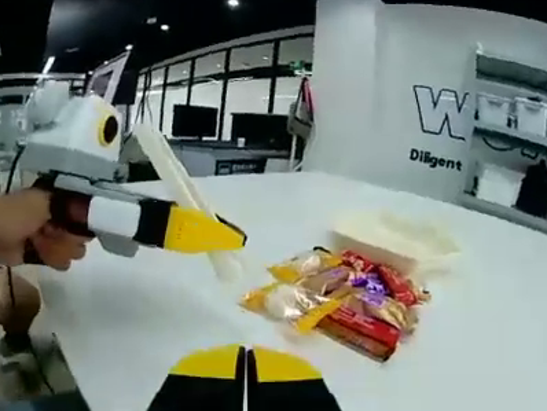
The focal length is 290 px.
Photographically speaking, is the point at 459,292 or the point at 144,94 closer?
the point at 459,292

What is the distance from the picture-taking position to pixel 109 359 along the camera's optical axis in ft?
0.49

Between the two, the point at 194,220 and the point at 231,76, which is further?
the point at 231,76

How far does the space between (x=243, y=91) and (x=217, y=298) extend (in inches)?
165.18

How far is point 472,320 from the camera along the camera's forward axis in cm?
23.3

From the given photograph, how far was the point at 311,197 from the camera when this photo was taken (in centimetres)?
75.2

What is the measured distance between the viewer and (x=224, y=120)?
14.148 feet

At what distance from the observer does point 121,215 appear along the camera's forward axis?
0.501ft

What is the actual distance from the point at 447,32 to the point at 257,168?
2.35 m

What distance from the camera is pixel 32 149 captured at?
0.15 m

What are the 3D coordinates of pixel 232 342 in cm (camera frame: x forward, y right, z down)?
(19.2, -2.8, 10.0)

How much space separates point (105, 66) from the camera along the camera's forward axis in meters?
0.75

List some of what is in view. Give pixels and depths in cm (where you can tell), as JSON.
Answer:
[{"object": "container", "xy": [396, 238], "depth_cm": 45.5}, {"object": "packets", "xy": [344, 297]}]

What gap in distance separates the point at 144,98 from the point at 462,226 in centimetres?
565.1

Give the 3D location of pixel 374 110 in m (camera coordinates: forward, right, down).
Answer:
(2.476, 0.951, -0.875)

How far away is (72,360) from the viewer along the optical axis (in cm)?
13.5

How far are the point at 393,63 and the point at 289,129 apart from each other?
4.171 ft

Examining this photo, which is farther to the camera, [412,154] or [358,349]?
[412,154]
